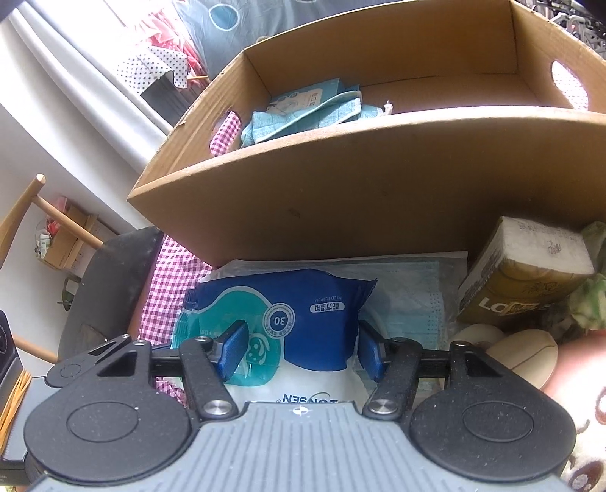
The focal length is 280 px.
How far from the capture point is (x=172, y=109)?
1210 millimetres

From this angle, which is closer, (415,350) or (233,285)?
(415,350)

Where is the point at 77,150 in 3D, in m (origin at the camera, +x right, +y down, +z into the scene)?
(-0.848, -0.402, 0.760)

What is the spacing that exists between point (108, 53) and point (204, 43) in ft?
2.179

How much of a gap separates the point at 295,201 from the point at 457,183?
0.275ft

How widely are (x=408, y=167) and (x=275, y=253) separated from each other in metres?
0.122

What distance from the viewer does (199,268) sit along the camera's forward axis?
0.275 m

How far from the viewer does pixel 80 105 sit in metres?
0.673

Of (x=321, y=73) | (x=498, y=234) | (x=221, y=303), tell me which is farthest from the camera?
(x=321, y=73)

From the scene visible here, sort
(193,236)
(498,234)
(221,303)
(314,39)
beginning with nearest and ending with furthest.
(498,234) < (221,303) < (193,236) < (314,39)

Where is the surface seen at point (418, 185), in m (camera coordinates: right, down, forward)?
(0.053, -0.033, 0.119)

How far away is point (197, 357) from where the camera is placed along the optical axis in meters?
0.081

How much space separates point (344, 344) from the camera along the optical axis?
4.69 inches

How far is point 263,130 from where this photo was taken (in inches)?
11.44

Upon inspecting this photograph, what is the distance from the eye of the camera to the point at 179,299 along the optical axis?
262 mm

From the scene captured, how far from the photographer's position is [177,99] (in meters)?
1.233

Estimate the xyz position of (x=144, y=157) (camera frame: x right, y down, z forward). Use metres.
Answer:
(-0.605, -0.385, 0.921)

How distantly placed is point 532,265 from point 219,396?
114 mm

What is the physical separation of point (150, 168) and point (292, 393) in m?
0.196

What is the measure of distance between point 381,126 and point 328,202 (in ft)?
0.177

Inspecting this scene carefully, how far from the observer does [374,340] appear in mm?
97

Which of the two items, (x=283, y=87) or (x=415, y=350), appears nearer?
(x=415, y=350)
